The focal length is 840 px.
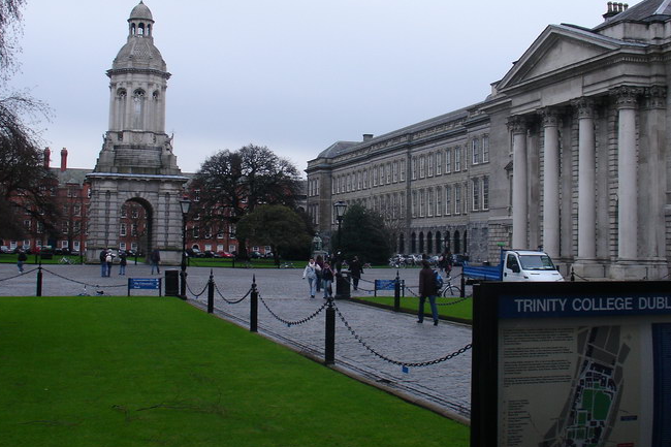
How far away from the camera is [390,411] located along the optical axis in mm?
9902

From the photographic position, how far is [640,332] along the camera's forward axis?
16.3 ft

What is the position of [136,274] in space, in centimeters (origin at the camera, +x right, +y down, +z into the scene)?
(-1243, 316, 5258)

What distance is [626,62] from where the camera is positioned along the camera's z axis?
1710 inches

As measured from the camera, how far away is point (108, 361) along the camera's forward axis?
1313 cm

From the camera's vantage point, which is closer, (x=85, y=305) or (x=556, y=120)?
(x=85, y=305)

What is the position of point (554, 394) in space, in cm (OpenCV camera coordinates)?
(122, 95, 475)

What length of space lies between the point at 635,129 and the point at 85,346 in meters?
35.8

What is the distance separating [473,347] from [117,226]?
68748mm

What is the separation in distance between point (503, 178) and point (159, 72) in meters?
31.2

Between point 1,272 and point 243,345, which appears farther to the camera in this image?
point 1,272

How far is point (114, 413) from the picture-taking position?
9.29m

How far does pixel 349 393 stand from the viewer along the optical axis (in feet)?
36.0

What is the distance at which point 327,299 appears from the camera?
612 inches

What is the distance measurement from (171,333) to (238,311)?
7353mm

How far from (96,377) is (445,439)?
5326 millimetres

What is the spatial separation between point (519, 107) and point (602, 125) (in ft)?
23.0

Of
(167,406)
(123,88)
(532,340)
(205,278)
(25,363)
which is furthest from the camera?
(123,88)

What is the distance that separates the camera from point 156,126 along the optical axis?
2900 inches

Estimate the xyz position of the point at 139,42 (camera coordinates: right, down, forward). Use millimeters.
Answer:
(-17108, -15794, 72786)

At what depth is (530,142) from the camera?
5363 cm

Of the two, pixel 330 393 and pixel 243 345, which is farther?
pixel 243 345

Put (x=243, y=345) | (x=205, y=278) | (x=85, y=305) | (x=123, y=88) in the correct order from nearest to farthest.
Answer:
(x=243, y=345) < (x=85, y=305) < (x=205, y=278) < (x=123, y=88)
